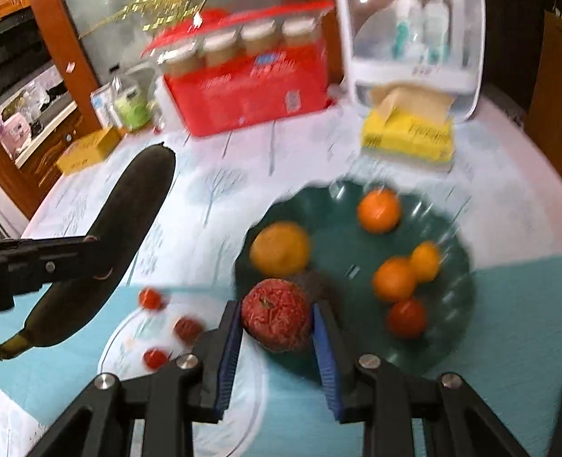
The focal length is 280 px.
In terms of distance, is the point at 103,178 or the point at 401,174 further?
the point at 103,178

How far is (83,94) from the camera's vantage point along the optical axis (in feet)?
1.96

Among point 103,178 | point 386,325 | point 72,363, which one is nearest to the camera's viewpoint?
point 386,325

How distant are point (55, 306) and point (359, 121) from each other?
0.49 m

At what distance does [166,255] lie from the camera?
1.111 feet

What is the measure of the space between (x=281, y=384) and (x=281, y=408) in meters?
0.02

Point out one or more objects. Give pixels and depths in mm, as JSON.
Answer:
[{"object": "wrinkled red fruit", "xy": [277, 320], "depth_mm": 104}]

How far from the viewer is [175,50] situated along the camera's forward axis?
37.2cm

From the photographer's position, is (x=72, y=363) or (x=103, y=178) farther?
(x=103, y=178)

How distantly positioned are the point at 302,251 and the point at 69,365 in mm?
329

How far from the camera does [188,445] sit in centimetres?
4.9

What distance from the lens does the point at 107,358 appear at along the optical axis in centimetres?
25.3

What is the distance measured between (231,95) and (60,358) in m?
0.49

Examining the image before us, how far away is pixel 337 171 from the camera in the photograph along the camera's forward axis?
0.38 metres

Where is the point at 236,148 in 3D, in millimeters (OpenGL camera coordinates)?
(-77, 138, -465)

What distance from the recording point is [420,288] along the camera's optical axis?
244mm

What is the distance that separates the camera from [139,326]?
27.6 centimetres

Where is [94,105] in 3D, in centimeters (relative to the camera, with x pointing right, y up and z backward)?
(-51.5, 34.4, -59.1)
